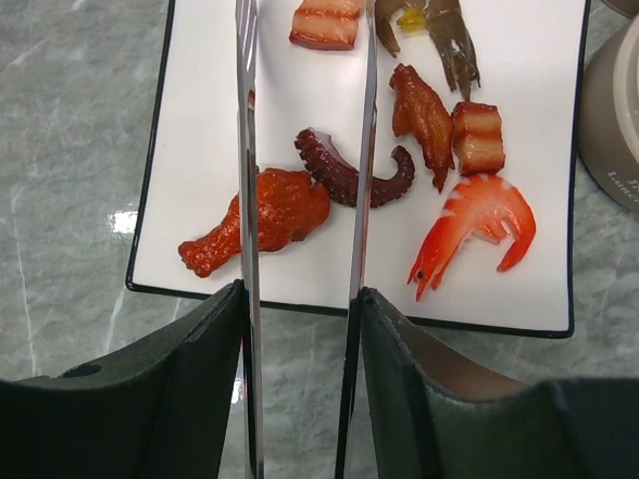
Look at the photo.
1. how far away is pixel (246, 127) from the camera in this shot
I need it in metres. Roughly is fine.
0.22 m
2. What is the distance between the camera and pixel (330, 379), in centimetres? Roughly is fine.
22 cm
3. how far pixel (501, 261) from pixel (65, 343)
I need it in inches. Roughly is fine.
9 in
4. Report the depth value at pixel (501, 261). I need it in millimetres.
210 mm
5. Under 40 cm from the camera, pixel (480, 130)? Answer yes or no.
yes
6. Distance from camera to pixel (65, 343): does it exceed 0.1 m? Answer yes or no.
yes
